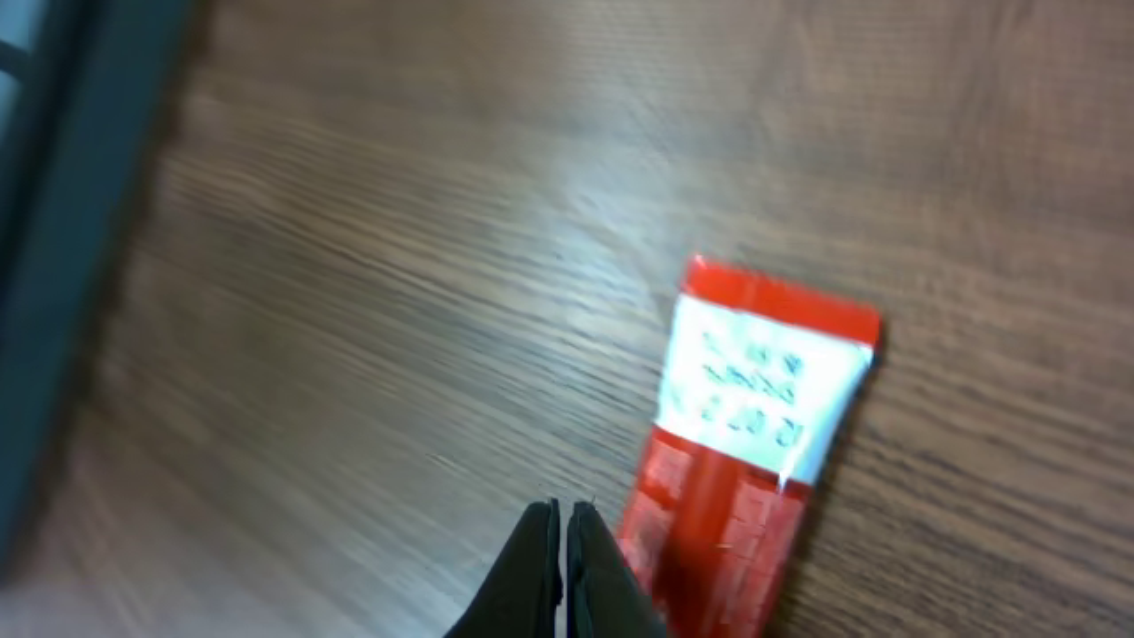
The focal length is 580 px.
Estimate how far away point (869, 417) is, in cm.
9.9
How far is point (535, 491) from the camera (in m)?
0.127
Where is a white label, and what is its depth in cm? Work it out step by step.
Pixel: (753, 445)
Opposite edges: (665, 368), (839, 417)
Span in pixels = √((839 - 665)² + (417 - 368)²) = 181 px
Physical span ≈ 3.1 cm
Distance = focal length · physical span / span in pixels = 580 · 3.1 / 181 = 9.9 cm
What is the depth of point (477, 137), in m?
0.153
